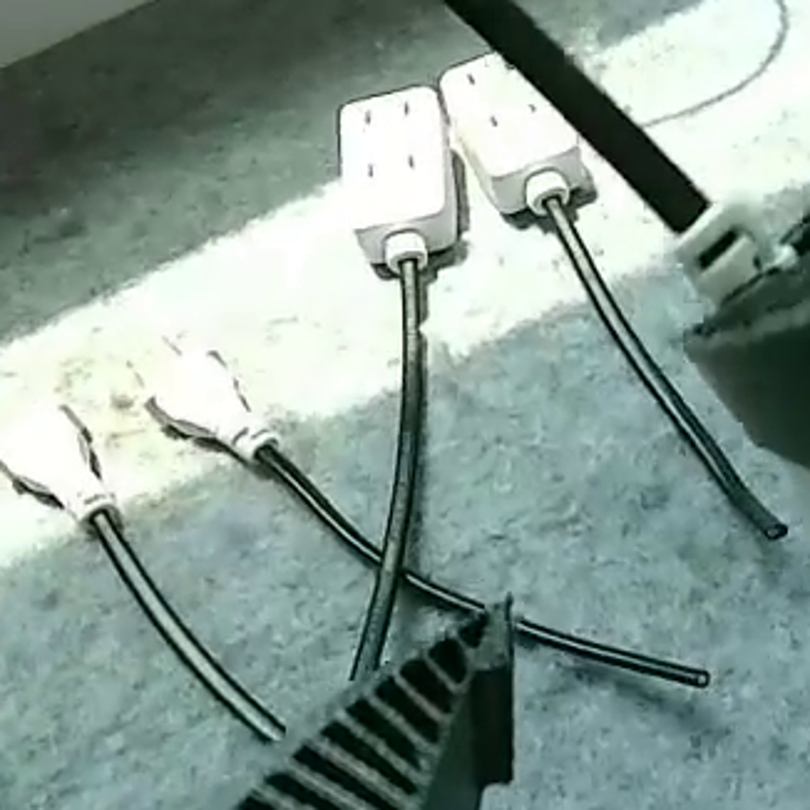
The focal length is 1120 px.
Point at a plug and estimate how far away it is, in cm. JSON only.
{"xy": [396, 157], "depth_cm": 31.8}
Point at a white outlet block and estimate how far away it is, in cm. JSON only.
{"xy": [510, 137], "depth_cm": 31.6}
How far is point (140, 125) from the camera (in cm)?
38.1
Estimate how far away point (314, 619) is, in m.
0.259
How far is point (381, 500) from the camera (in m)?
0.275
